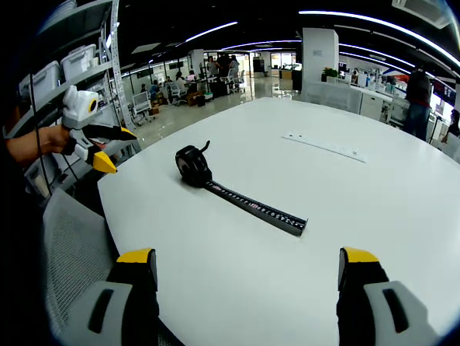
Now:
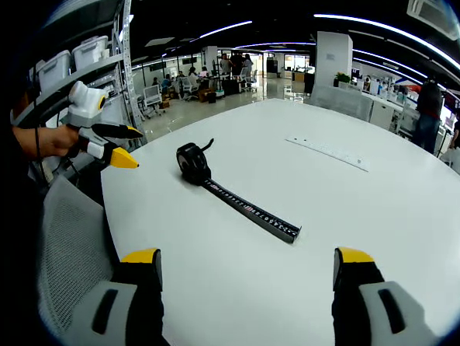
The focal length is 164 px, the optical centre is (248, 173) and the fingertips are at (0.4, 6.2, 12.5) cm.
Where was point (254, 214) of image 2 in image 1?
[260, 211]
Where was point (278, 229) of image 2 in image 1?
[285, 223]
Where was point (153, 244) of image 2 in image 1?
[151, 245]
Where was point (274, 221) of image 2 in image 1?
[281, 216]
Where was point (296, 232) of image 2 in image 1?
[303, 224]
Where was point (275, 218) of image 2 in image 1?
[281, 213]
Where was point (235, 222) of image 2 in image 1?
[239, 220]
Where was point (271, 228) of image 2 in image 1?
[277, 222]
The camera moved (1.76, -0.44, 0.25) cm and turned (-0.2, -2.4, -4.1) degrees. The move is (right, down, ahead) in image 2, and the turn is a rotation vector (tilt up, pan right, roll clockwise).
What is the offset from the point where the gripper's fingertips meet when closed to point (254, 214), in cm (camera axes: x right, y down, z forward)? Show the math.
Same point in image 1: (260, 211)
Lens distortion: small
Without the rotation = (260, 211) rotated by (0.2, 2.4, 4.1) degrees = (264, 212)
Parallax in x = 264 - 254 = 10 px
Pixels from centre = 264 - 248 = 16 px
Depth = (focal length × move right - pixels from centre × move ahead) / parallax = (164 × 1.76 - 16 × 0.25) / 10 = (288.64 - 4) / 10 = 284.64 / 10 = 28.5 cm
Right of the camera ≈ 1.1 cm
Down from the camera ≈ 7.4 cm
From the fingertips = (right, down, depth) - fingertips = (1.1, 7.4, 28.5) - (0.4, 6.2, 12.5) = (0.7, 1.2, 16.0) cm
Between the fingers? no
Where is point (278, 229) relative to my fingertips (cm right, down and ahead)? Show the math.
Same point in image 1: (285, 223)
Lens distortion: too large to triangulate
Estimated depth ≈ 25.7 cm
Right of the camera ≈ 4.8 cm
Down from the camera ≈ 9.3 cm
From the fingertips = (right, down, depth) - fingertips = (4.8, 9.3, 25.7) - (0.4, 6.2, 12.5) = (4.4, 3.1, 13.2) cm
Between the fingers? no
